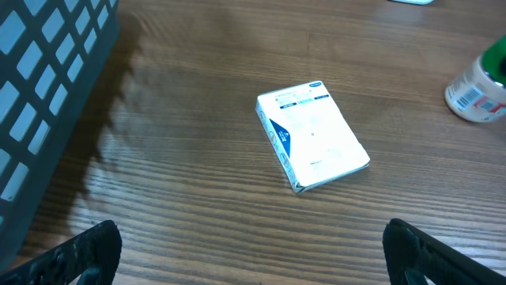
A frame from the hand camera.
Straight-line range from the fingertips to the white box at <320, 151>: 169 millimetres.
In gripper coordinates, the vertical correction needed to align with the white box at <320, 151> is 45 millimetres down.
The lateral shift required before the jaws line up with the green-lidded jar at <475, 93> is 252 millimetres to the right.
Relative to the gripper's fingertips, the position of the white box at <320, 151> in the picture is higher.
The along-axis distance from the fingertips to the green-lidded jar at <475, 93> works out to 214 millimetres.
